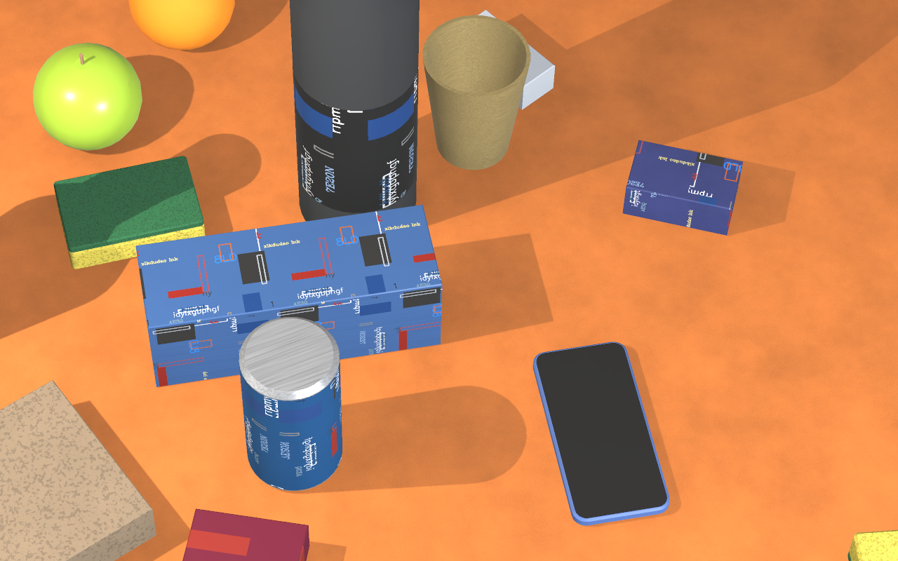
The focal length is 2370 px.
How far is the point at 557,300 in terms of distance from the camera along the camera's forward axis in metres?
1.728

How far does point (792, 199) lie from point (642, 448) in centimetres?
26.0

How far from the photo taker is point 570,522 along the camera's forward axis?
1.618m

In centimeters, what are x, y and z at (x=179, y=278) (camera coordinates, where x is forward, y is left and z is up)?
(164.1, 18.7, 0.1)

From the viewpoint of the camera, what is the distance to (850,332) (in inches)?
67.59

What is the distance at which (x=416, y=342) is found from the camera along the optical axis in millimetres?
1694

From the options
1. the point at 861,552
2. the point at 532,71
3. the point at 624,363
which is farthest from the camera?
the point at 532,71

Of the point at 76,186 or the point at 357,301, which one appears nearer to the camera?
the point at 357,301

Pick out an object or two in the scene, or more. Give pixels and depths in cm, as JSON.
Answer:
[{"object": "box", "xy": [682, 187], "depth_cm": 175.1}]

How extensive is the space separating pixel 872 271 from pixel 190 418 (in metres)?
0.513

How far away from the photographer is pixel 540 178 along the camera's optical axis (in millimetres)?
1795

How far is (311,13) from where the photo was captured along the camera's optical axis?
156.8 cm

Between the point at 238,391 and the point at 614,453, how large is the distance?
26.9 centimetres

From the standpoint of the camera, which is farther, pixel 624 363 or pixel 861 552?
pixel 624 363

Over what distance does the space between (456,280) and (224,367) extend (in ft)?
0.613

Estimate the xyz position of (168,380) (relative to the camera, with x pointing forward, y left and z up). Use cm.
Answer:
(167.1, 19.8, -7.1)

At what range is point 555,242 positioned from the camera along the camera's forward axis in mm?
1759

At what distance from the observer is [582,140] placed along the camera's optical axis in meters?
1.817
